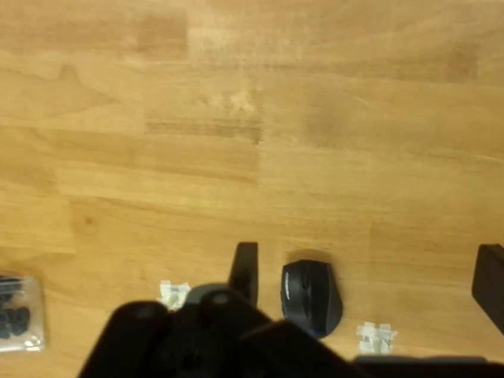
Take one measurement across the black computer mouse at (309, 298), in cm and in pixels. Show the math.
Real size: about 6.7 cm
Edge pixels: (282, 307), (337, 291)
Apparent size = sqrt((337 - 282)^2 + (307 - 291)^2) = 57 px
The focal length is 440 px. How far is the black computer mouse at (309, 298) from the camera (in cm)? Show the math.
Distance from the camera = focal length * real size / apparent size = 440 * 6.7 / 57 = 51.7 cm
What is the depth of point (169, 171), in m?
0.505
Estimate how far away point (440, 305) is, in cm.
51.3
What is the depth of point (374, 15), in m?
0.433
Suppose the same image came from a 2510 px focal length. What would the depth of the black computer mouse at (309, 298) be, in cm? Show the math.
Distance from the camera = focal length * real size / apparent size = 2510 * 6.7 / 57 = 295.0 cm
